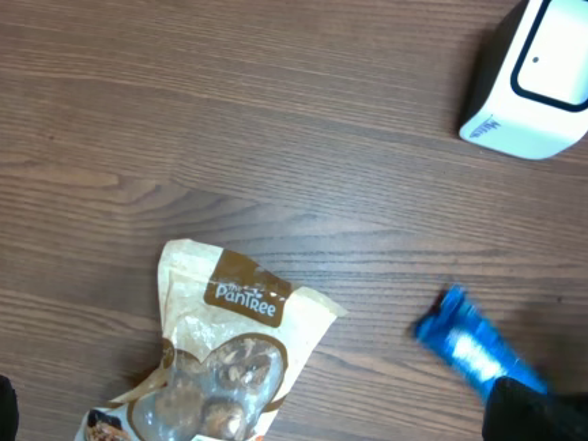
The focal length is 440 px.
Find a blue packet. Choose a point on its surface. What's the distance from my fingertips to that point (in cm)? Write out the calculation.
Where the fingertips would meet: at (240, 403), depth: about 9.5 cm
Blue packet: at (458, 334), depth: about 38.8 cm
Forward = object depth - fingertip depth = 38.8 - 9.5 = 29.3 cm
Right of the fingertips: about 18.9 cm
Down from the fingertips: about 4.3 cm
Distance = sqrt(forward^2 + right^2 + down^2) = sqrt(29.3^2 + 18.9^2 + 4.3^2) = 35.1 cm
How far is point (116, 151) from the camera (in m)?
0.41
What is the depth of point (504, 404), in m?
0.09
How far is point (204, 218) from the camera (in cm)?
41.1
